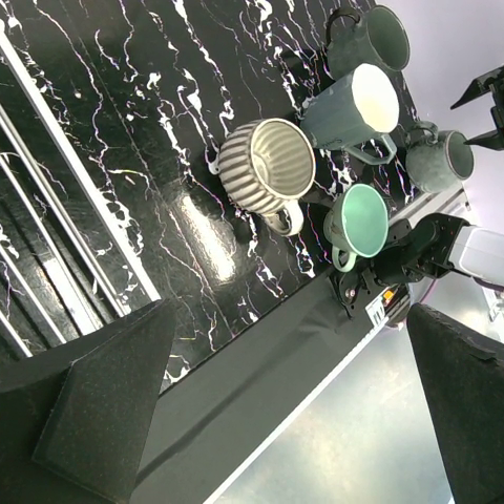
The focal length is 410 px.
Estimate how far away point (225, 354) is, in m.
0.45
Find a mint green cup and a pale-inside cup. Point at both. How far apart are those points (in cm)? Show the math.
Mint green cup: at (356, 223), depth ≈ 55.1 cm
Pale-inside cup: at (375, 97), depth ≈ 48.5 cm
Gap in the image plane ≈ 14.5 cm
Depth gap = 55.1 − 48.5 = 6.6 cm
Total distance = √(gap in the image plane² + depth gap²) = √(14.5² + 6.6²) = 15.9 cm
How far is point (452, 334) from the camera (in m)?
0.11
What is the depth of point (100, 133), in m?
0.39
